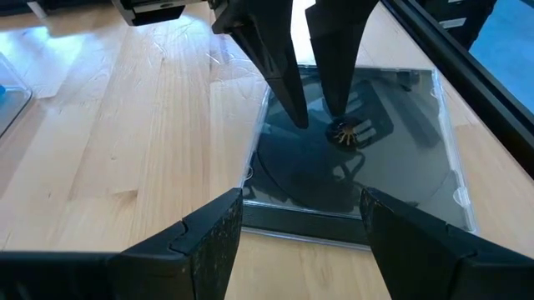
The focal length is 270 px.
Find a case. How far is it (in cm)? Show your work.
Pixel: (382, 148)
Edges: (250, 154), (459, 160)
Apparent size = √((459 − 250)² + (160 − 154)²) = 209 px
Physical size ≈ 13.3 cm
Distance from the camera = focal length × physical size / apparent size = 270 × 13.3 / 209 = 17.2 cm
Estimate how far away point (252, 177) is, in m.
0.172
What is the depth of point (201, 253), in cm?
6.7
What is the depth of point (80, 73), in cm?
26.3
